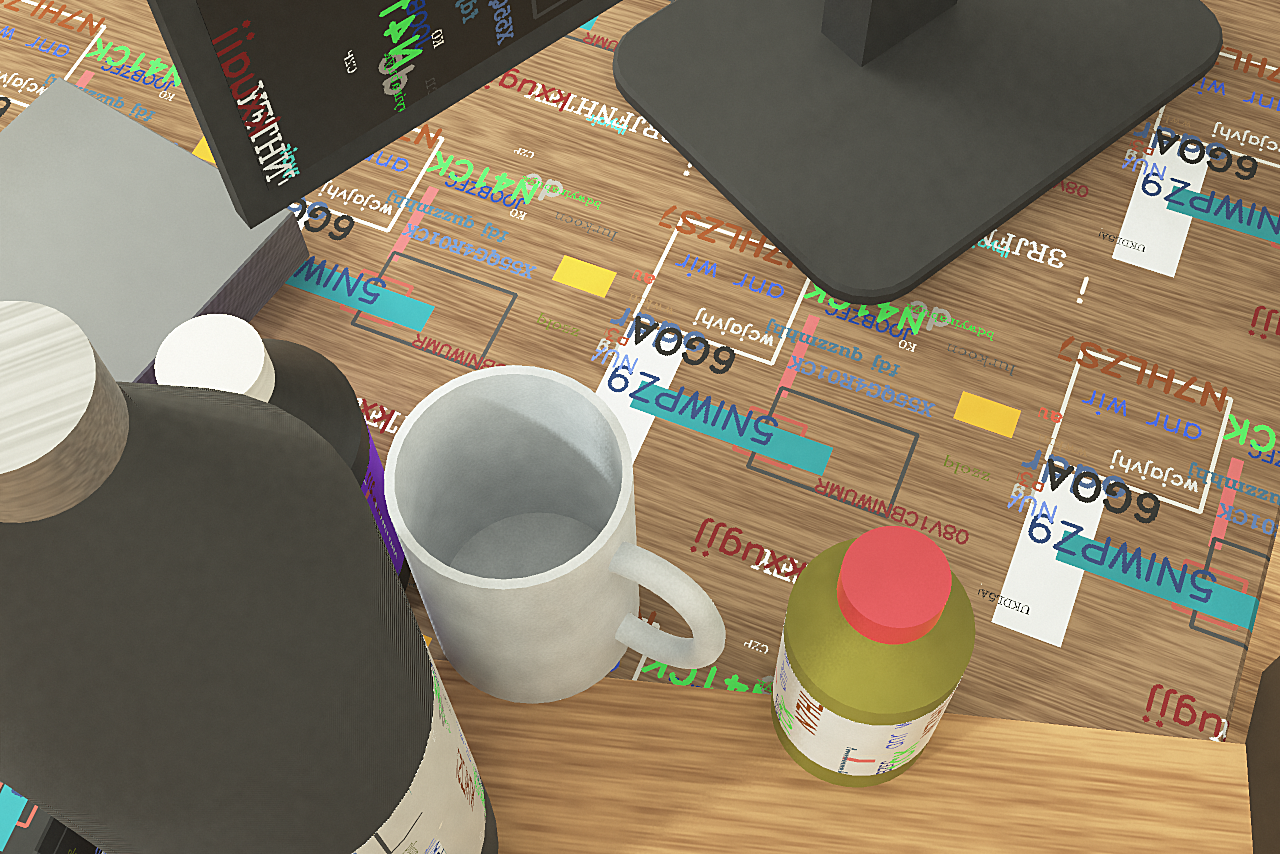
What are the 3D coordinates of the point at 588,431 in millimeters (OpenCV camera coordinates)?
(-16, 1, 481)

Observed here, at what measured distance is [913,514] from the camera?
21.92 inches

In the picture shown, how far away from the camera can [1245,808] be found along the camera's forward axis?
0.51m

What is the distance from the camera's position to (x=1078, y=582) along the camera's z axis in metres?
0.54

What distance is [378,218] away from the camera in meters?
0.62

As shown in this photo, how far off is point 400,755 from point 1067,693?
272mm

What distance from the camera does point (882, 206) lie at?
0.61m

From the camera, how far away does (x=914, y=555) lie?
0.42m

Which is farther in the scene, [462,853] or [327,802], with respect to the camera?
[462,853]

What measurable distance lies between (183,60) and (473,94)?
278mm

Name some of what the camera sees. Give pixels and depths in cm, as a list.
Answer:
- mug [526, 512]: 55.4 cm

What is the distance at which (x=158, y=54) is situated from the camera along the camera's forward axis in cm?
66.5

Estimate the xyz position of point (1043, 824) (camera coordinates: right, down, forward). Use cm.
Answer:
(13.2, 13.0, 50.4)

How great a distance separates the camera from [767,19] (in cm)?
65.5

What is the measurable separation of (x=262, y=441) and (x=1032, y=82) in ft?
1.46

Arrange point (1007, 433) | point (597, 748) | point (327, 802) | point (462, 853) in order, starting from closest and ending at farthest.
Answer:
point (327, 802) → point (462, 853) → point (597, 748) → point (1007, 433)

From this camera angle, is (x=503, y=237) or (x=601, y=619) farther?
(x=503, y=237)

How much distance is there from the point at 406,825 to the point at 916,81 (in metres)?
0.40
